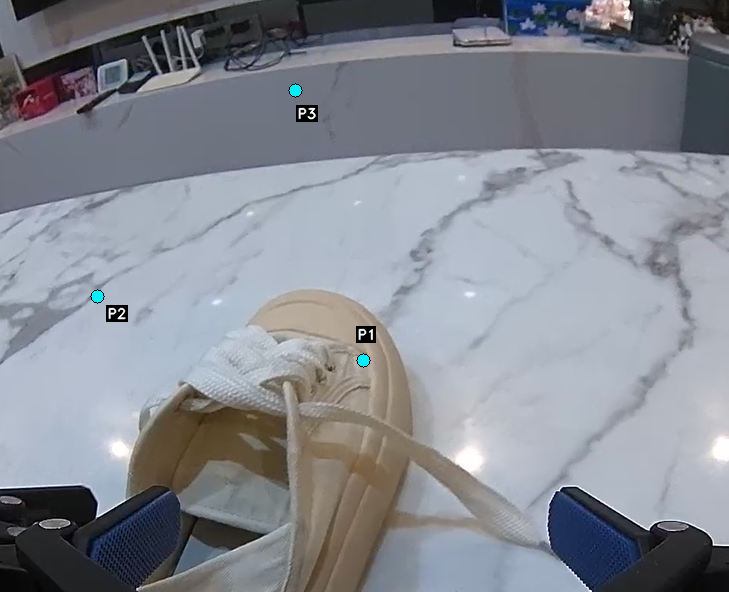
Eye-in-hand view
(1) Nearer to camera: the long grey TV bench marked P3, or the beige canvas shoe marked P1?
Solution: The beige canvas shoe.
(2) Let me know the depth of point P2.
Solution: 48.6 cm.
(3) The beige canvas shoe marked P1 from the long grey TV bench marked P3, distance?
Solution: 139.7 cm.
